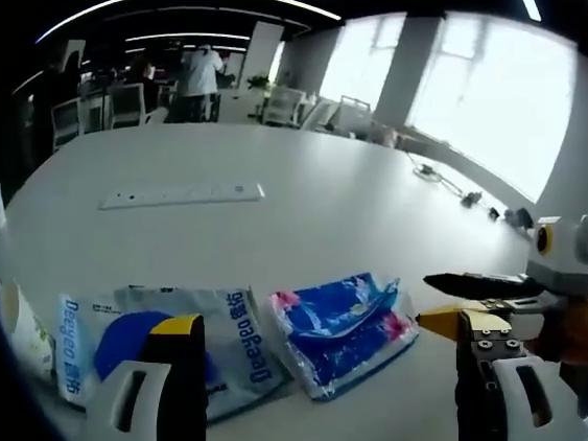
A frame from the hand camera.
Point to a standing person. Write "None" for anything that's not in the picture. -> 201,70
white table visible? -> Yes
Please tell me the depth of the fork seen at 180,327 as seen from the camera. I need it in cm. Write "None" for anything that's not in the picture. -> None
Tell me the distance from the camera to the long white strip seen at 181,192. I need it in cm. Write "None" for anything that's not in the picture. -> 34.3cm
